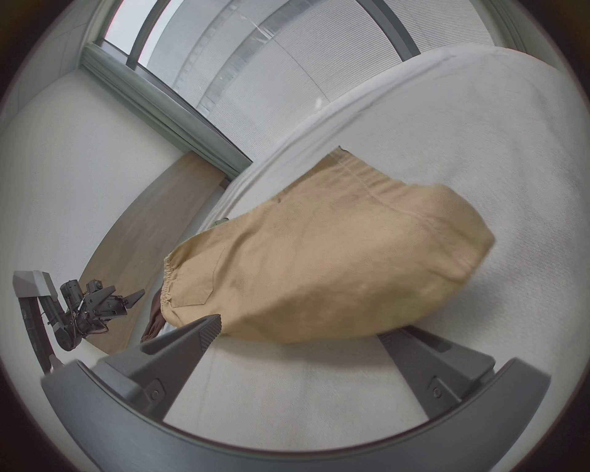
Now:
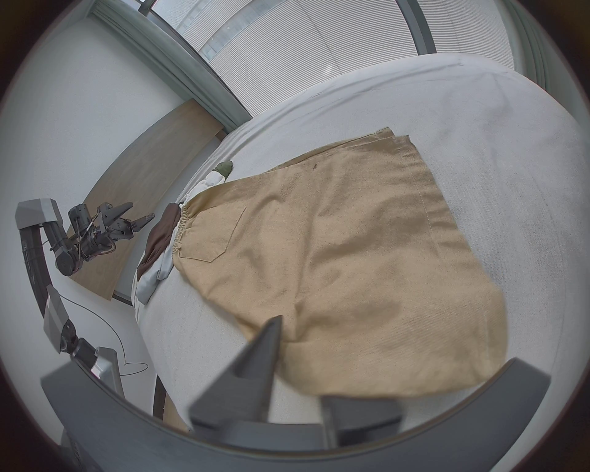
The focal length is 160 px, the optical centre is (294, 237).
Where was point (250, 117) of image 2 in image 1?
[250, 162]
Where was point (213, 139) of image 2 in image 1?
[217, 189]
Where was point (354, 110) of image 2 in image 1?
[362, 135]
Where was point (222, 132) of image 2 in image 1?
[225, 180]
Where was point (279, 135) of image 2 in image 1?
[274, 182]
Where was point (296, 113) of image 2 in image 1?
[291, 152]
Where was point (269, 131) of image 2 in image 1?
[264, 178]
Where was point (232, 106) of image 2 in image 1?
[231, 154]
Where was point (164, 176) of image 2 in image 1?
[170, 232]
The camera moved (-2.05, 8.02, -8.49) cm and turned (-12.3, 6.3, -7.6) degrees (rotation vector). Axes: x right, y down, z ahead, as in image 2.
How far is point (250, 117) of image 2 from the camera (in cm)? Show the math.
Same point in image 1: (250, 162)
Lens distortion: too large to triangulate
Depth ≈ 108.6 cm
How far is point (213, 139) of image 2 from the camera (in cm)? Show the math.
Same point in image 1: (217, 189)
Lens distortion: too large to triangulate
Depth ≈ 112.5 cm
